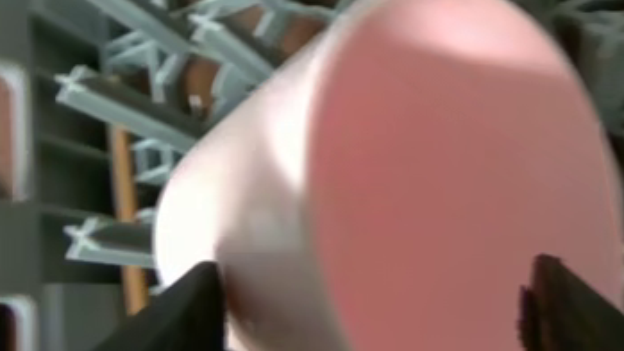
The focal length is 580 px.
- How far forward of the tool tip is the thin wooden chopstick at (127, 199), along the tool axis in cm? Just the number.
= 14.3
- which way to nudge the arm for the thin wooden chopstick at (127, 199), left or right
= left
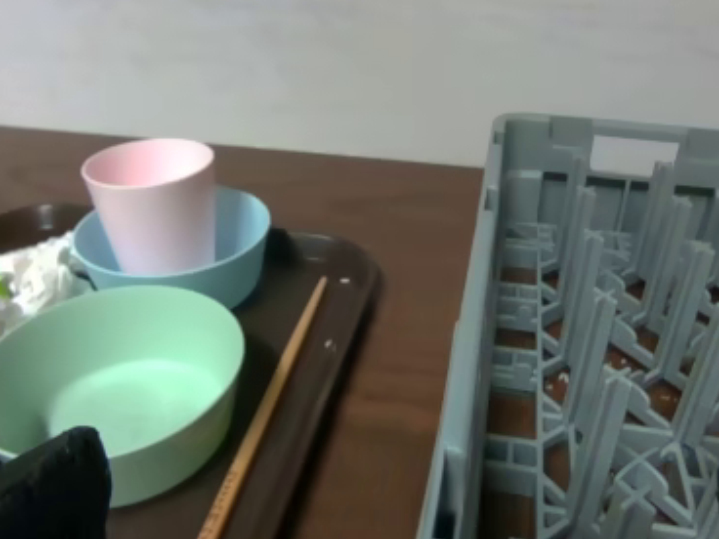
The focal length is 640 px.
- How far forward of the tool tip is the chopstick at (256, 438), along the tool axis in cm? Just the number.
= 16.8
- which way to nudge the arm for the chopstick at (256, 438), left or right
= left
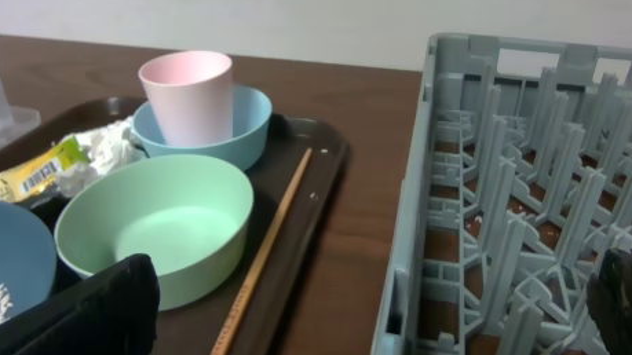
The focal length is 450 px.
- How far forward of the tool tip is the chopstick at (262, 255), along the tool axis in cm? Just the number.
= 17.4
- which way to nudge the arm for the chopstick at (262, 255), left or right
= left
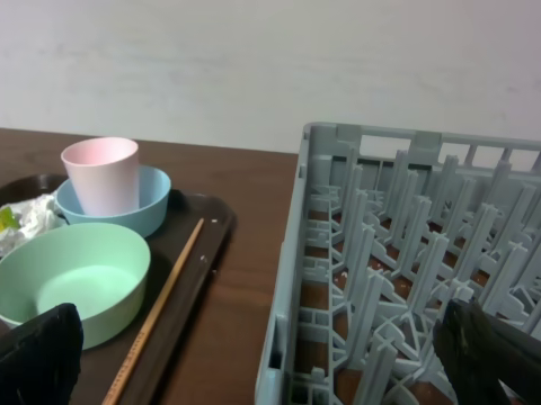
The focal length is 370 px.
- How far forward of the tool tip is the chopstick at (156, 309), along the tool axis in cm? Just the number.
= 16.6
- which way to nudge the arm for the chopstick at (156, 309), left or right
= left
